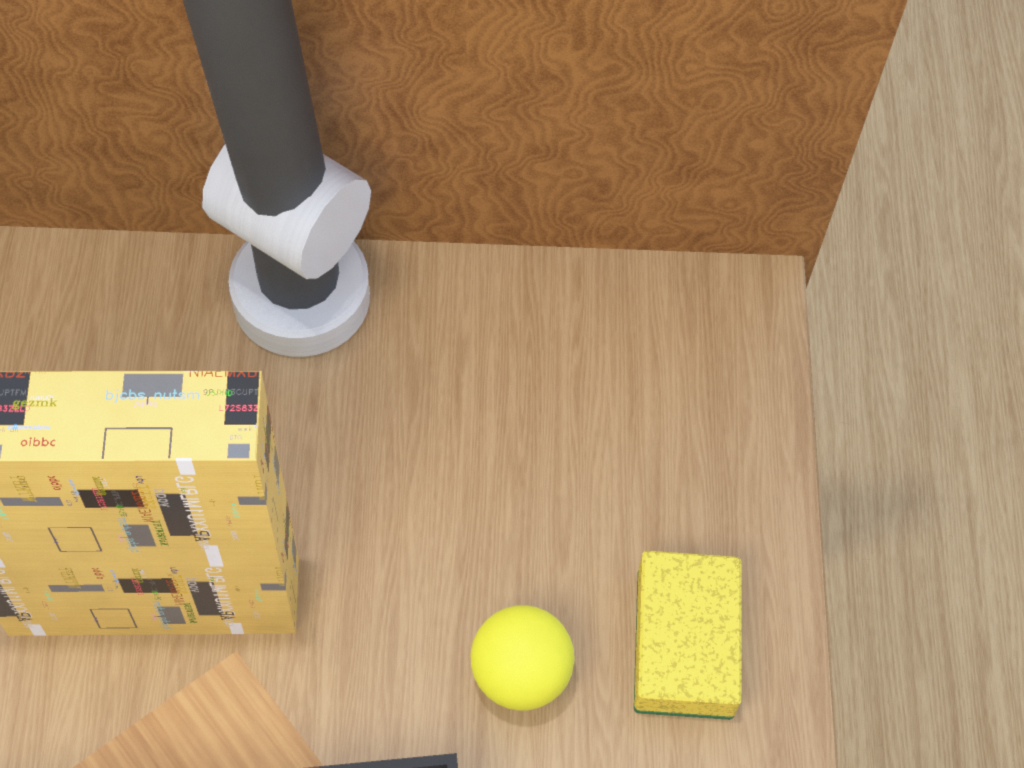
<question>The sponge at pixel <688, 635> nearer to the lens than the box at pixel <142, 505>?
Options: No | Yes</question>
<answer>No</answer>
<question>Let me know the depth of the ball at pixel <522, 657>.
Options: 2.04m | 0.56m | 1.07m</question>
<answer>1.07m</answer>
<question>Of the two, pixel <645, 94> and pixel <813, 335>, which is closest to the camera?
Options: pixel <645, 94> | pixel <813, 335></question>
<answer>pixel <645, 94></answer>
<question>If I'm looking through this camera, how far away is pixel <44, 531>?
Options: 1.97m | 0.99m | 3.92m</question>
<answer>0.99m</answer>
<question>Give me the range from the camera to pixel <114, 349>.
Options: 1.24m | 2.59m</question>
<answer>1.24m</answer>
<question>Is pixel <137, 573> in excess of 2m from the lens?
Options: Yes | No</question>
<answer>No</answer>
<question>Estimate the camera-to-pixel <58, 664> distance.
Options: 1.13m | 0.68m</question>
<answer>1.13m</answer>
